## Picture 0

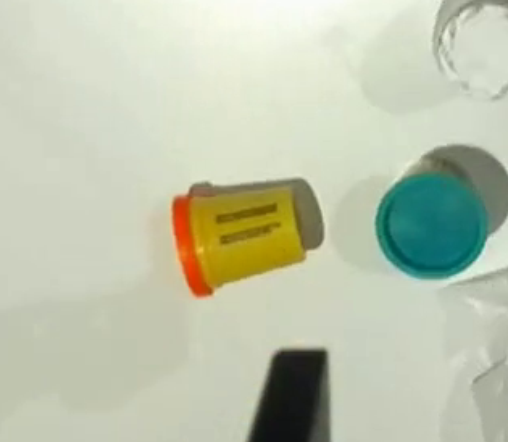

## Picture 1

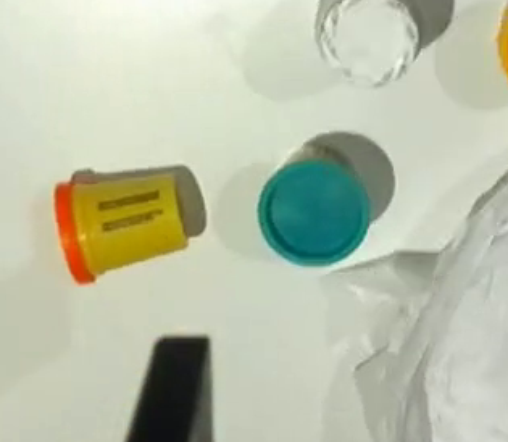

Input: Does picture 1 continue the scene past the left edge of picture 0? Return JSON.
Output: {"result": "no"}
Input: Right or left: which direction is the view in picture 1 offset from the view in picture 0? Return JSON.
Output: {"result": "right"}
